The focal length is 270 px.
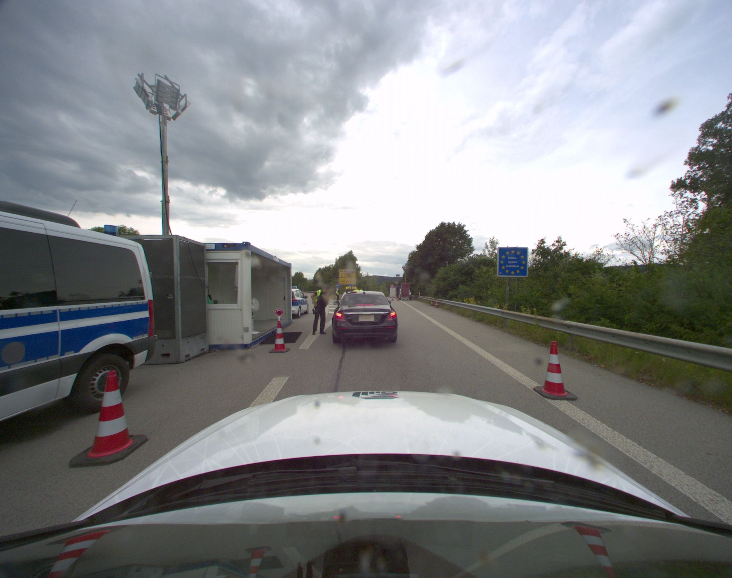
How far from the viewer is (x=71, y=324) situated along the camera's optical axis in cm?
314

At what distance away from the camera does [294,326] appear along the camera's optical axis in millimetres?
11349

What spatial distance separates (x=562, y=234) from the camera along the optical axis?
14.1m

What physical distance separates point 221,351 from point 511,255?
13.4m

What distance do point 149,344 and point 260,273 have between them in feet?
29.8

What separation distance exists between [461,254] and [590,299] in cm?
3238

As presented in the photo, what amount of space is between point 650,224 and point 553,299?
4294mm

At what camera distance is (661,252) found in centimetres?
934

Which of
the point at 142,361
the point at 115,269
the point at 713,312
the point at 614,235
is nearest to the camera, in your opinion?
the point at 115,269

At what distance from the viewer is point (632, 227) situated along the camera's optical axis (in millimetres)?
11059

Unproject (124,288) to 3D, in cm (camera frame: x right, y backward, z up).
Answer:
(-354, -393, -2)

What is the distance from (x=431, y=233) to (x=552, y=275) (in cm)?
3042

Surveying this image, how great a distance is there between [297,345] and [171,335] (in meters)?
2.81

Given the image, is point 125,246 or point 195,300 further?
point 195,300

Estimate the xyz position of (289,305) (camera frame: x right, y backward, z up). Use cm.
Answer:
(-391, -1306, -87)

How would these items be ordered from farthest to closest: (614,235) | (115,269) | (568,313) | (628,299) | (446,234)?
(446,234) > (614,235) > (568,313) > (628,299) > (115,269)

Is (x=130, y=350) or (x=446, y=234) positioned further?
(x=446, y=234)

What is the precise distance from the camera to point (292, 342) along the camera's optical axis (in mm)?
7928

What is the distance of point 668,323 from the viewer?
6556 mm

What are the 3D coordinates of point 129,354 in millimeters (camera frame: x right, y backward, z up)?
(-3757, -4254, -1028)

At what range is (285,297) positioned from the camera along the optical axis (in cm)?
1317

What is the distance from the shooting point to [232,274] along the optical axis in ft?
38.8

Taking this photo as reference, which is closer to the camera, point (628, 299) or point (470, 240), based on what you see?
point (628, 299)
